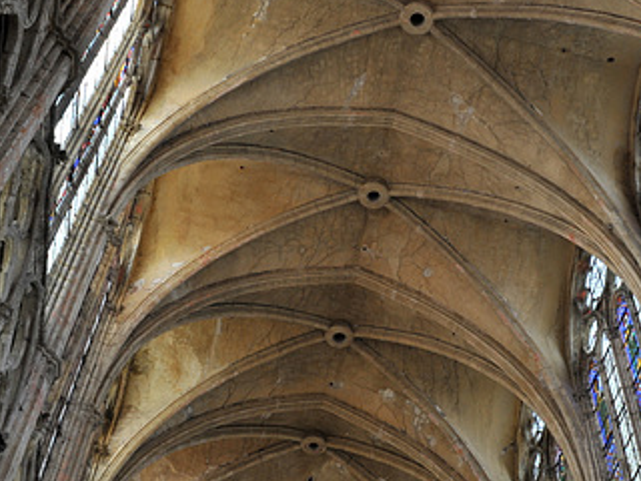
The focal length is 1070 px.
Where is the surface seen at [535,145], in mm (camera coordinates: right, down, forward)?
(3325, -1467, 16265)

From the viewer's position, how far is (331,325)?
2054cm

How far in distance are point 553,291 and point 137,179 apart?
25.5ft

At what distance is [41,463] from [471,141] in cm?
787

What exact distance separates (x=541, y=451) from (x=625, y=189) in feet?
19.2

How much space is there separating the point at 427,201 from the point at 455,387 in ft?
14.4

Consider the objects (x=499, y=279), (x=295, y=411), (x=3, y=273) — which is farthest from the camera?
(x=295, y=411)

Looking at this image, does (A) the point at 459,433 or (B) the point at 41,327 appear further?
(A) the point at 459,433

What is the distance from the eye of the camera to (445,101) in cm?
1675

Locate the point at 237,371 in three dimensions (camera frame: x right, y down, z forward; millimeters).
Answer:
(-1565, 2485, 20606)

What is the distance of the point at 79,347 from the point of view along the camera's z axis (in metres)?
14.2

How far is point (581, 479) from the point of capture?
15.8 meters

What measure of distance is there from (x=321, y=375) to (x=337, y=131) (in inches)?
239

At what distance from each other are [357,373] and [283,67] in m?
7.52

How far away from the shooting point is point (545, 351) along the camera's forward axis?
58.4ft

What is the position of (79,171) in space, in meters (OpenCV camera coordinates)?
(-2.94, -0.85, 13.27)

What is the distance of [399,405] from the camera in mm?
21338

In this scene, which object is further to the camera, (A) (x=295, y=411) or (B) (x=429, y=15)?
(A) (x=295, y=411)

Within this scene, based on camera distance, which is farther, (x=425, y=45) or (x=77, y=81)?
(x=425, y=45)

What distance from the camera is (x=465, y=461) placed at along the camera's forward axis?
20369 mm

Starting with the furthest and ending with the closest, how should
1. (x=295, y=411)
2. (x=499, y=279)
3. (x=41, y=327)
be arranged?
(x=295, y=411) > (x=499, y=279) > (x=41, y=327)

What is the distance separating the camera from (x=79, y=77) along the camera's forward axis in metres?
10.1

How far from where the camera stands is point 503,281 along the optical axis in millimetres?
18448
